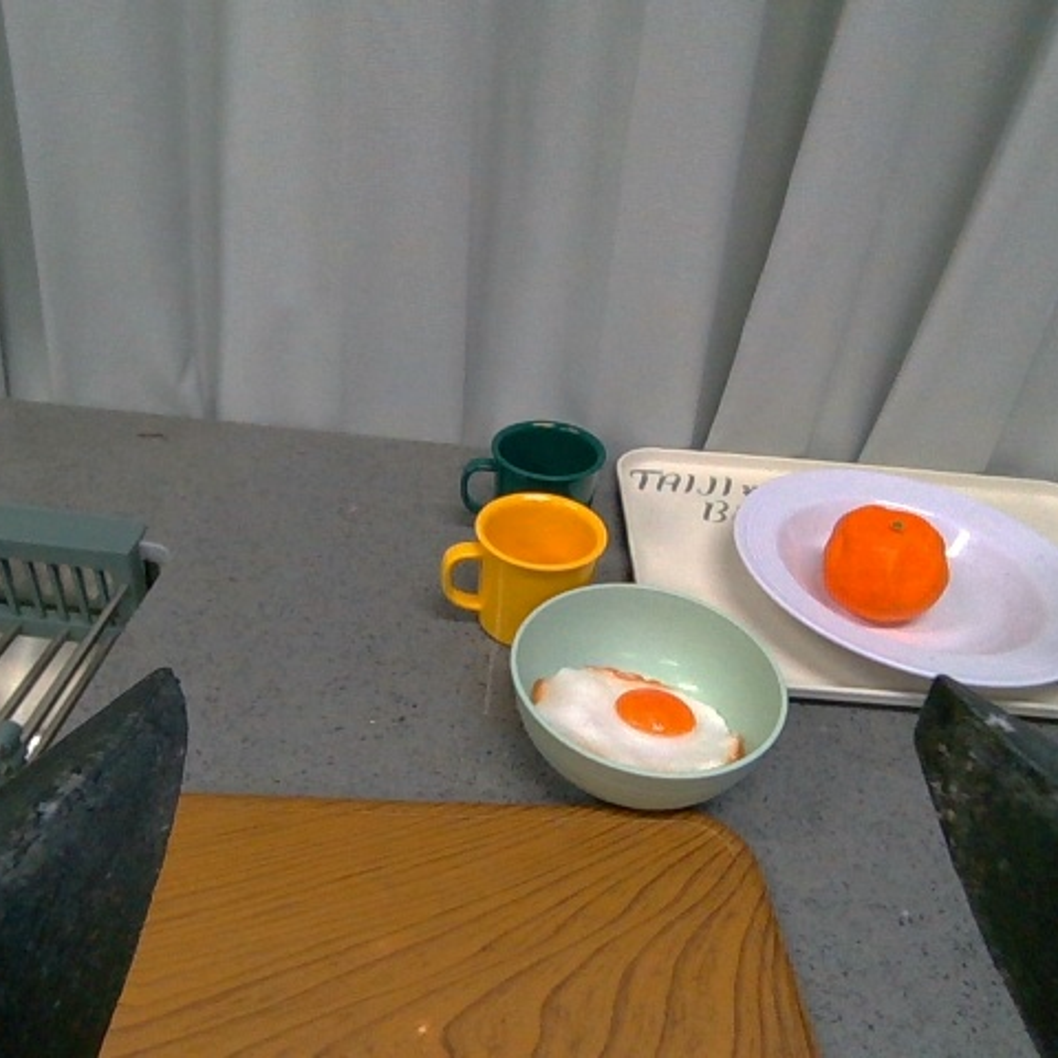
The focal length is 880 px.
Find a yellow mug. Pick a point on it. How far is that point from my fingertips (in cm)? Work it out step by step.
Where the fingertips would meet: pixel (550, 701), depth ~ 10.2 cm
Yellow mug: pixel (538, 545), depth ~ 52.9 cm
Forward = object depth - fingertip depth = 52.9 - 10.2 = 42.7 cm
Right of the fingertips ~ 3.6 cm
Down from the fingertips ~ -1.6 cm
Total distance = sqrt(forward**2 + right**2 + down**2) = sqrt(42.7**2 + 3.6**2 + (-1.6)**2) = 42.9 cm
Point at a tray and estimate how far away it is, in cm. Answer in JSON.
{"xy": [679, 497], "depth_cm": 67.1}
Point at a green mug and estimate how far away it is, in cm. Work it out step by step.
Pixel: (538, 457)
Edges: (464, 470), (604, 458)
Span in the image = sqrt((604 - 464)**2 + (470 - 458)**2) = 141 px
Actual span ~ 9.4 cm
Depth = focal length * actual span / span in the image = 880 * 9.4 / 141 = 58.7 cm
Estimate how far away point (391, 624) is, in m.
0.532
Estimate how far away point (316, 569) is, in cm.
57.5
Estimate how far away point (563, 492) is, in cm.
54.9
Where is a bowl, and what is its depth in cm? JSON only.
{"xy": [655, 633], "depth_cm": 48.0}
